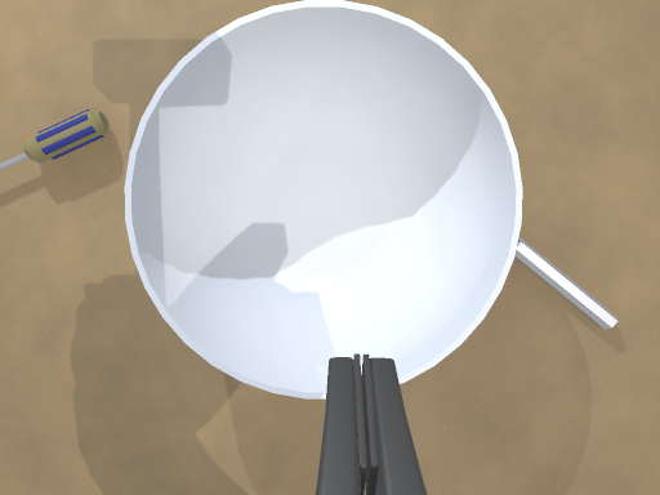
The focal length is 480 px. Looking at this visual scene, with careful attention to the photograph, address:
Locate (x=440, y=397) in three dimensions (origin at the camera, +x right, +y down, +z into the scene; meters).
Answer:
(0.064, 0.087, 0.282)

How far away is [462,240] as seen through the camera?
250mm

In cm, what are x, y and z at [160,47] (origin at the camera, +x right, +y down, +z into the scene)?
(-9.4, -11.1, 26.8)

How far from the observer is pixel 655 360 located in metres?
0.281

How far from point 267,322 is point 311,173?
0.085m

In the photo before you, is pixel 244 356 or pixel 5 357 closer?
pixel 244 356

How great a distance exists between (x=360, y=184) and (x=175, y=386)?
157 millimetres

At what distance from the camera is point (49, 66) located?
10.56 inches

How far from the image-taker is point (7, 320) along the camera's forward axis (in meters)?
0.278

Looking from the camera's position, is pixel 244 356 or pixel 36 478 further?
pixel 36 478

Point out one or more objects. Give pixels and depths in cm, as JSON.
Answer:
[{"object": "screwdriver", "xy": [62, 138], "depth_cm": 25.7}, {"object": "bowl", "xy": [322, 195], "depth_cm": 27.0}]

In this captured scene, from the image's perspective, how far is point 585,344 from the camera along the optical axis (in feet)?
0.918

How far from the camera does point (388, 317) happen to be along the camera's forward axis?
25.8 centimetres

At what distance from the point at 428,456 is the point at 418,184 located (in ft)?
0.521

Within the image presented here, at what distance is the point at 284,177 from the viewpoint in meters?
0.269

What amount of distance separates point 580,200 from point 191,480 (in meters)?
0.277

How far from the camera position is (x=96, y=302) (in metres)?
0.277

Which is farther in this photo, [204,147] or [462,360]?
[462,360]
